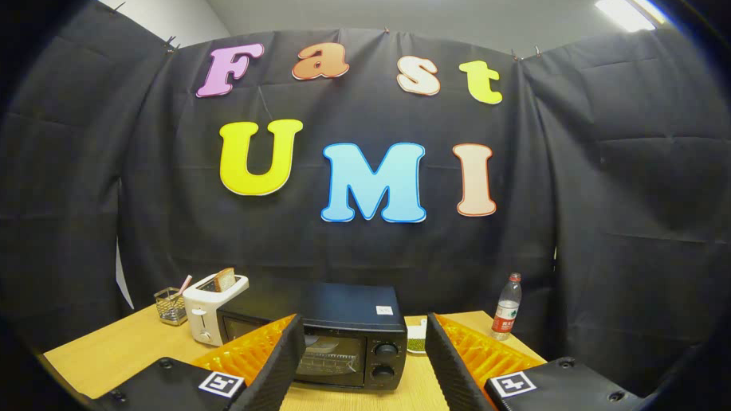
Out of the white slot toaster at (210, 309) and the toaster oven at (344, 335), which one is the farther away? It's the white slot toaster.
I want to know how far point (206, 116) is from the camera. In centimeters, please. 95.3 centimetres from the camera.
Of point (167, 236) and point (201, 333), is the latter farther from the camera? True or false? False
I wonder if point (171, 141) is further away from the camera than point (572, 150). True or false? True
Any idea how far the toaster oven at (344, 335) is from the white slot toaster at (210, 309), in centimeters? It's about 33.9 centimetres.
From the camera, how far is point (414, 233), in centimeters? Estimated at 95.4 centimetres.
depth of point (470, 286)
In centimeters, please. I'd estimate 94.6 centimetres.
